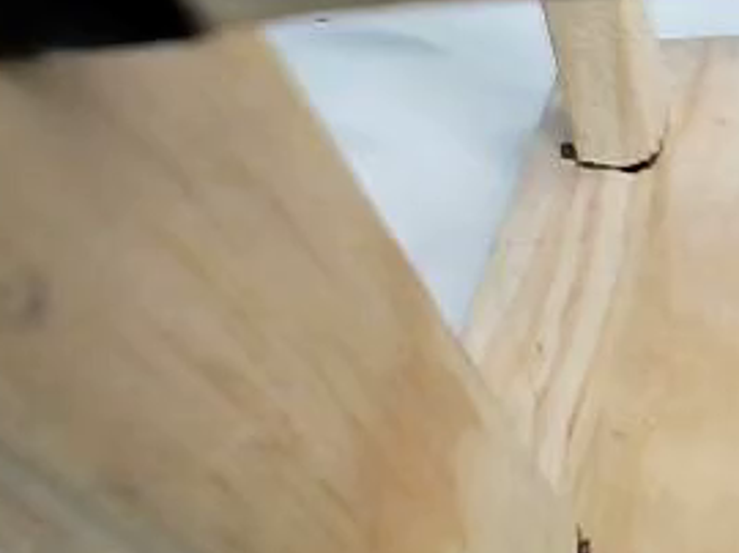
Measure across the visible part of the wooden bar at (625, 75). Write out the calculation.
Physical size ≈ 2.5 cm
Edge pixels: (559, 88), (661, 68)
Apparent size = sqrt((661 - 559)^2 + (88 - 68)^2) = 104 px
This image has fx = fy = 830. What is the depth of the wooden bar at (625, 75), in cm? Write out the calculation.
Distance = focal length * physical size / apparent size = 830 * 2.5 / 104 = 20.0 cm
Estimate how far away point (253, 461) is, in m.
0.068
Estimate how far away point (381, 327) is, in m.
0.088
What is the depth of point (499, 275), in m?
0.183
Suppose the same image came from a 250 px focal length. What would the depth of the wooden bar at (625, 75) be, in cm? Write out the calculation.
Distance = focal length * physical size / apparent size = 250 * 2.5 / 104 = 6.0 cm
